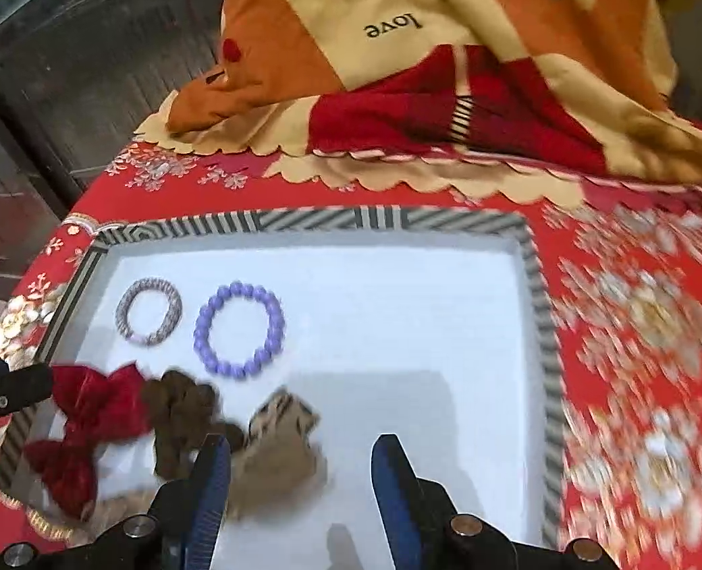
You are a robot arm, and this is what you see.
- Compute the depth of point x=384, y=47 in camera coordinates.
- Seen from the camera, point x=384, y=47 lies at a depth of 37.4 cm.
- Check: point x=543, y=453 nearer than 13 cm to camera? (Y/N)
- N
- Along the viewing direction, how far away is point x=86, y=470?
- From the viewpoint of this photo, point x=86, y=470 is 20.0 cm away.
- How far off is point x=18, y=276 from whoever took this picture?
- The camera sees point x=18, y=276 at a depth of 163.1 cm.
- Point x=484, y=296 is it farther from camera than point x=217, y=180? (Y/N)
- N
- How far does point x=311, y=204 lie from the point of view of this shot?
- From the lens, point x=311, y=204 is about 33.4 cm away.
